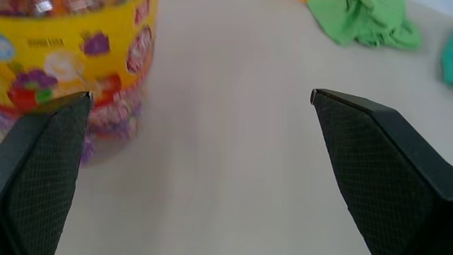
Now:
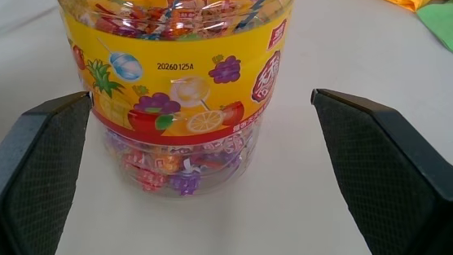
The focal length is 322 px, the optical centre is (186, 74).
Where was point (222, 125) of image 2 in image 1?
[102, 96]
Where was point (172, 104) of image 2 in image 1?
[49, 80]
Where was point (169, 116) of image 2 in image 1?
[48, 90]
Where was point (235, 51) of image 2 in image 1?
[101, 27]
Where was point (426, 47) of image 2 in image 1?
[310, 32]
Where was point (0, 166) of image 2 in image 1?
on the gripper
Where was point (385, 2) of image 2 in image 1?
out of view
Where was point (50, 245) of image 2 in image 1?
on the gripper
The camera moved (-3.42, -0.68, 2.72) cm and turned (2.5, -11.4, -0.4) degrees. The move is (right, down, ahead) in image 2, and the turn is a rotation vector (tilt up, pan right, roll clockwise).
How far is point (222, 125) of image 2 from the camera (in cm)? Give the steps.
Match in image 1: (102, 96)
Lens distortion: small
With the camera's turn undone = (102, 96) rotated by (-2.5, 11.4, 0.4) degrees = (168, 109)
Shift in x = 168 - 222 = -54 px
Pixels from centre = 168 - 186 = -18 px
Depth = (focal length * move right - pixels from centre * move ahead) / shift = (322 * (-3.42) - (-18) * 2.72) / (-54) = (-1101.24 - (-48.96)) / (-54) = -1052.28 / (-54) = 19.5 cm
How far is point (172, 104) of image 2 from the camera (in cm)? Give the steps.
Match in image 1: (49, 80)
Lens distortion: small
With the camera's turn undone = (49, 80) rotated by (-2.5, 11.4, 0.4) degrees = (119, 93)
Shift in x = 119 - 172 = -53 px
Pixels from centre = 119 - 186 = -67 px
Depth = (focal length * move right - pixels from centre * move ahead) / shift = (322 * (-3.42) - (-67) * 2.72) / (-53) = (-1101.24 - (-182.24)) / (-53) = -919 / (-53) = 17.3 cm
